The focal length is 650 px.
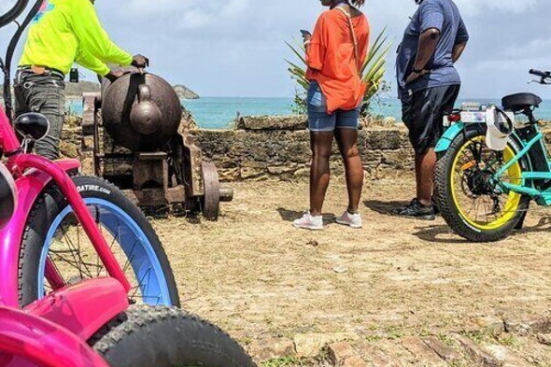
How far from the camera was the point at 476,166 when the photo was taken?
446 cm

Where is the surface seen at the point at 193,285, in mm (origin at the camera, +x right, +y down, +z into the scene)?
(-427, 532, 3413)

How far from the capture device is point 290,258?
4000 mm

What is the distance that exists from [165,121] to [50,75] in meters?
1.22

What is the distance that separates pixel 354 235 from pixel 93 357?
3.92 meters

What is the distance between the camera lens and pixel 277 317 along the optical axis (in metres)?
2.88

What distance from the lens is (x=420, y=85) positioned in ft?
16.8

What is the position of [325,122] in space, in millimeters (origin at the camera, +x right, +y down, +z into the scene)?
(364, -443, 4772)

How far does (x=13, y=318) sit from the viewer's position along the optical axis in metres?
0.82

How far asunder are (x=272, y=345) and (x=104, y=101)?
335 centimetres

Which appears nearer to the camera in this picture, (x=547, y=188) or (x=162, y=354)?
(x=162, y=354)

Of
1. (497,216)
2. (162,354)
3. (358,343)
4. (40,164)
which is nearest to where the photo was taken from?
(162,354)

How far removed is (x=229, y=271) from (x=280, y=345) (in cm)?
130

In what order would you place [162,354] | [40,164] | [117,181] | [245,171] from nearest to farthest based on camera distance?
[162,354], [40,164], [117,181], [245,171]

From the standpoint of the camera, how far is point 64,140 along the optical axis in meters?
6.88

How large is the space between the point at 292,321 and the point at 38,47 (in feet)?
8.27

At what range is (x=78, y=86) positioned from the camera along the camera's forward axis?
8.45 m

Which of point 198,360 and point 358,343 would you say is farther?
point 358,343

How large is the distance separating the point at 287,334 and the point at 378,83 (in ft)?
23.6

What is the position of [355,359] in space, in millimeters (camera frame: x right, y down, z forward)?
(280, 620, 2320)

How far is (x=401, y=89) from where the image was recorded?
5256mm

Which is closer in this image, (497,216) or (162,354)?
(162,354)

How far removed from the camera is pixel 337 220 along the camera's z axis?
512 cm
